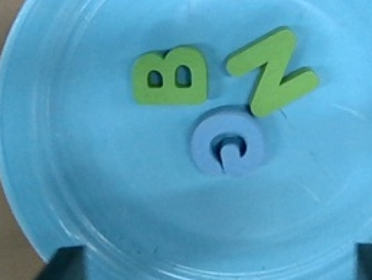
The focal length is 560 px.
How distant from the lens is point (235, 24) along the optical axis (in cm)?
22.8

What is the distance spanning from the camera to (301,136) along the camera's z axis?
0.799 feet

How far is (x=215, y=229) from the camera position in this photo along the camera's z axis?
0.26 metres

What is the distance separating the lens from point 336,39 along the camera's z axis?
0.745 feet

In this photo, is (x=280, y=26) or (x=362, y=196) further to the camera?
(x=362, y=196)

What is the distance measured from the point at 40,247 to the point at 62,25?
0.305 feet

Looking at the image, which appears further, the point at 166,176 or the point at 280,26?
the point at 166,176

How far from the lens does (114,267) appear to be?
26.2 cm

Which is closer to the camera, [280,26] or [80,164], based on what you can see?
[280,26]

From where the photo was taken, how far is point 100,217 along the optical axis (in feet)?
0.85

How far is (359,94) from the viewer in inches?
9.24

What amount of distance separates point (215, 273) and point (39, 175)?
0.09 meters

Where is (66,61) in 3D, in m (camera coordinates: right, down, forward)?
(-0.048, -0.033, 0.234)

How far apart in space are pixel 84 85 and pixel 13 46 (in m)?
0.03

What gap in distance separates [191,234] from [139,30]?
9.5 centimetres

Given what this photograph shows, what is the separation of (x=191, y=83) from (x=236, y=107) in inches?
0.93

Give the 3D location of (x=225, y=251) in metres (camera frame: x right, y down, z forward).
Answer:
(0.019, 0.050, 0.263)

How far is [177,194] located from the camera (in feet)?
0.84

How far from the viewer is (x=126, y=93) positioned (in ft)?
0.79

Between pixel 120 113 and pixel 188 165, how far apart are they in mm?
37

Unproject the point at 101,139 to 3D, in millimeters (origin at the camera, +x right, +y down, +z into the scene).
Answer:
(-36, -1, 249)
